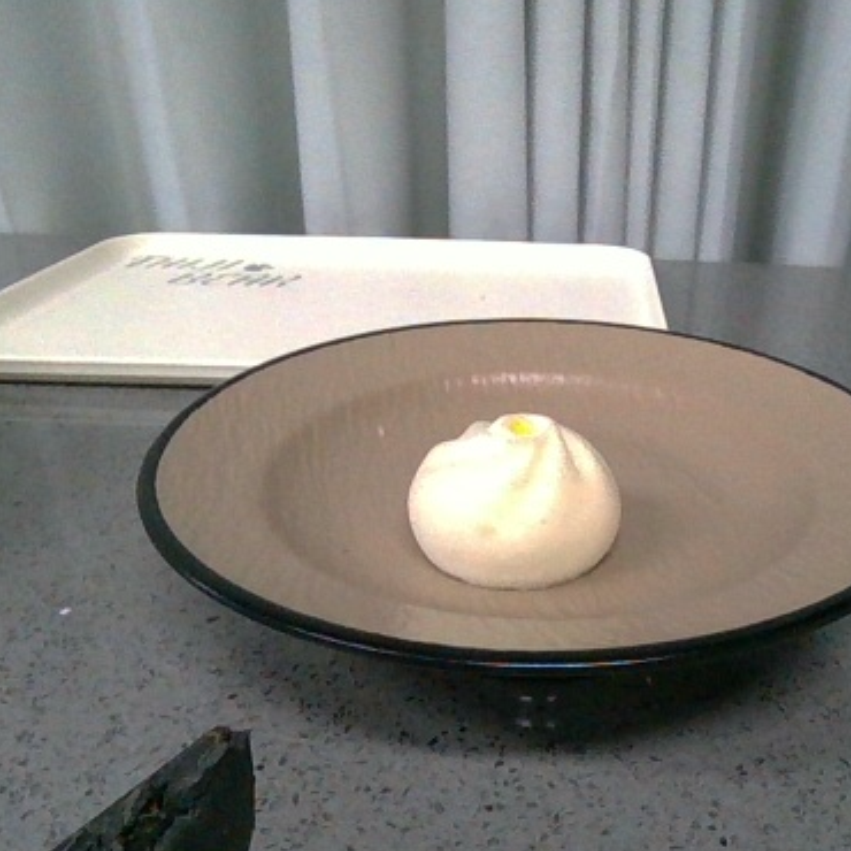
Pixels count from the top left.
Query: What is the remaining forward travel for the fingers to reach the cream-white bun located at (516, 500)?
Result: approx. 0.131 m
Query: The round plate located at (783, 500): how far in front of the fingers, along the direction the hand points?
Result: approx. 0.170 m
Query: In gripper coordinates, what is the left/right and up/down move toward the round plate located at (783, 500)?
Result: right by 0.068 m, down by 0.054 m
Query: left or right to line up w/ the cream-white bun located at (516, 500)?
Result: left
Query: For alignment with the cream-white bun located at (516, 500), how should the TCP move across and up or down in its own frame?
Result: left by 0.012 m, down by 0.035 m
